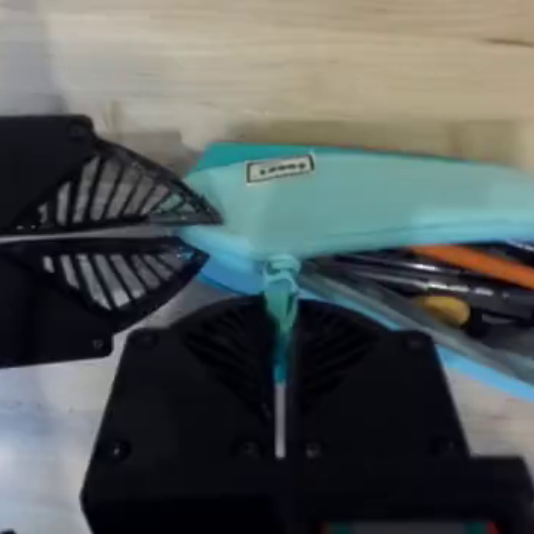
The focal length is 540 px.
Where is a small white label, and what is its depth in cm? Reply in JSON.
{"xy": [287, 168], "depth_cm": 22.7}
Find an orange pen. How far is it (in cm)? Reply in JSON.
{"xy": [503, 269], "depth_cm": 26.2}
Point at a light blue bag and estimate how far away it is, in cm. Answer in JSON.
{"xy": [309, 200], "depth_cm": 21.7}
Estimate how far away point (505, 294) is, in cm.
27.2
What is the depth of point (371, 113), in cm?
29.9
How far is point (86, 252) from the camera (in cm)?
19.6
